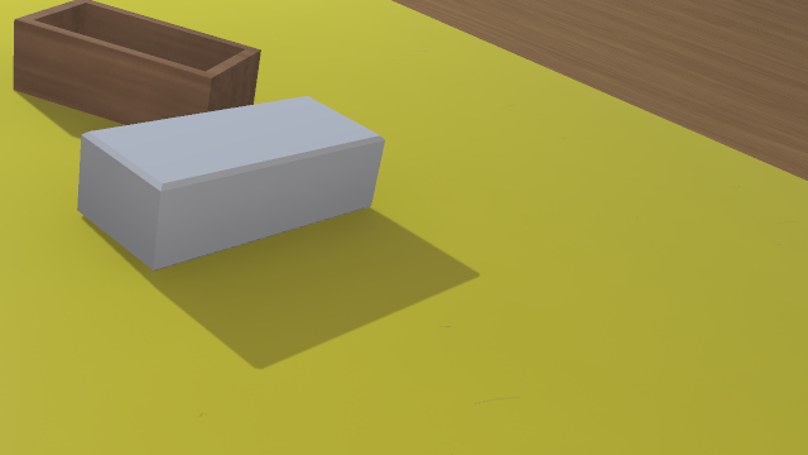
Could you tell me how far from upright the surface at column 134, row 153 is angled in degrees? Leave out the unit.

90

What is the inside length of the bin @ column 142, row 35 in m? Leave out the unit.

0.065

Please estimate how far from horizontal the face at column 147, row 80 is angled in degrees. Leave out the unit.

90

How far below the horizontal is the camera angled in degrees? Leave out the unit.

27

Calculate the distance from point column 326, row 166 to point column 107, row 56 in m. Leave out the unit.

0.093

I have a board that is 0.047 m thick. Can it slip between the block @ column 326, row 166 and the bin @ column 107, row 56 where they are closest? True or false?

false

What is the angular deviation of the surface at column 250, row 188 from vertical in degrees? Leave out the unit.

0

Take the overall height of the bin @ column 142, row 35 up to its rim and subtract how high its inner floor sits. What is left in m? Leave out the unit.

0.021

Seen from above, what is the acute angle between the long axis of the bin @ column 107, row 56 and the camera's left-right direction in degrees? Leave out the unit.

16

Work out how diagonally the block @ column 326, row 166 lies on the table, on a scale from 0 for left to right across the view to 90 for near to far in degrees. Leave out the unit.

48

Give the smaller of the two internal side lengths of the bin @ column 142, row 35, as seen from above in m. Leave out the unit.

0.032

